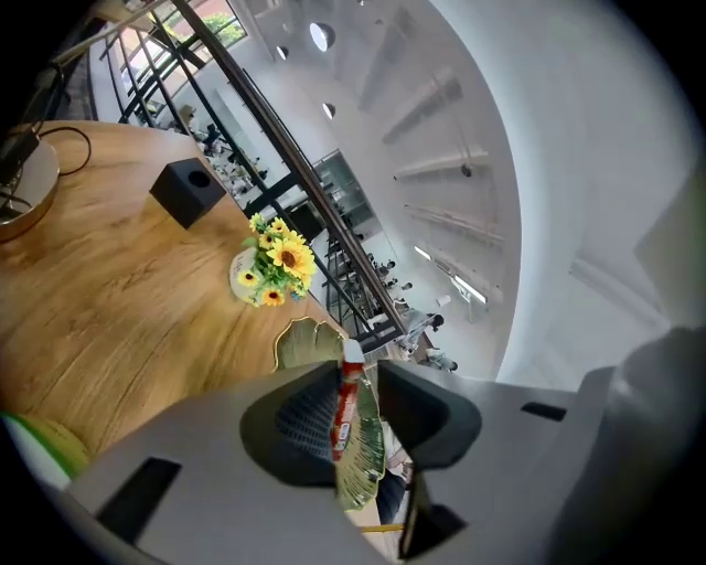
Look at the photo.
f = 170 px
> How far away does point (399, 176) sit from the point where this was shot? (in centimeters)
460.0 centimeters
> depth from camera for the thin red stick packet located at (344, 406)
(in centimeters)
9.7 centimeters
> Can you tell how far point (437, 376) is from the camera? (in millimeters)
68 millimeters
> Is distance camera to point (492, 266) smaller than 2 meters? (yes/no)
no
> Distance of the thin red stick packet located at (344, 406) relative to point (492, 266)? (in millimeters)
4293 millimeters
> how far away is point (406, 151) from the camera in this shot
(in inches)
149.2 inches
